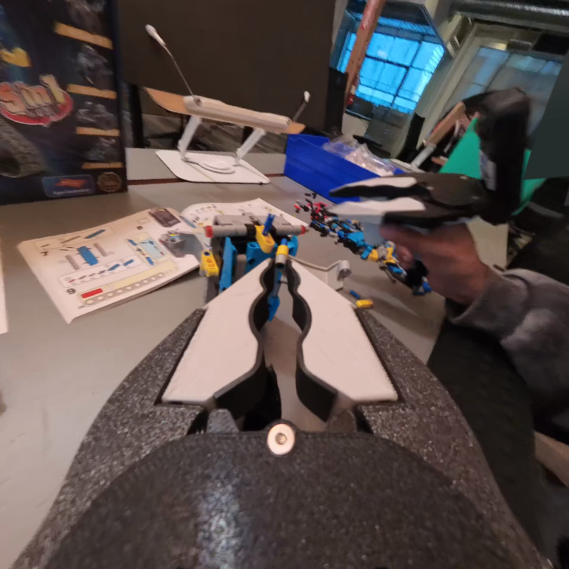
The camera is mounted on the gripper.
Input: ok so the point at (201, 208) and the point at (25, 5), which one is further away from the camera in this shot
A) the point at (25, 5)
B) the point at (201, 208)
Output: B) the point at (201, 208)
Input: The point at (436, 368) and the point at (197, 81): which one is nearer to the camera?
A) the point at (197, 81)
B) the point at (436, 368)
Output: B) the point at (436, 368)
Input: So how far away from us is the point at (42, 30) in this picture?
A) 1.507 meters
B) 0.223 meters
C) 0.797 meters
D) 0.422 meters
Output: B) 0.223 meters
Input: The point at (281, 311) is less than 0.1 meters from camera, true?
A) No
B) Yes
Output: A) No
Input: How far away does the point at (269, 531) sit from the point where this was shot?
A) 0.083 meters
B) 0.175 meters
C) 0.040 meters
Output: C) 0.040 meters
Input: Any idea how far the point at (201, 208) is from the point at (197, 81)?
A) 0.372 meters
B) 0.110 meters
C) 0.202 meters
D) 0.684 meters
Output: C) 0.202 meters
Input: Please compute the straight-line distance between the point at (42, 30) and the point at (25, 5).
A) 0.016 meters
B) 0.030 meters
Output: A) 0.016 meters
